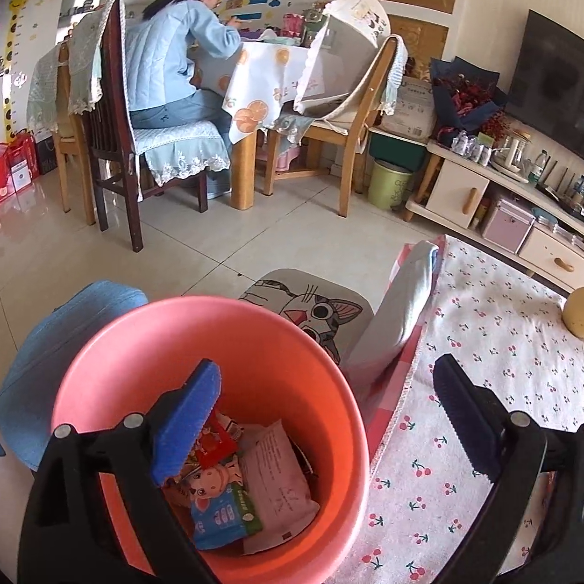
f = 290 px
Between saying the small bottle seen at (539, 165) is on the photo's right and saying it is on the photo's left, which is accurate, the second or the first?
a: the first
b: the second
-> a
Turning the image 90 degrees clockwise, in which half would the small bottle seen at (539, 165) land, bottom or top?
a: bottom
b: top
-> a
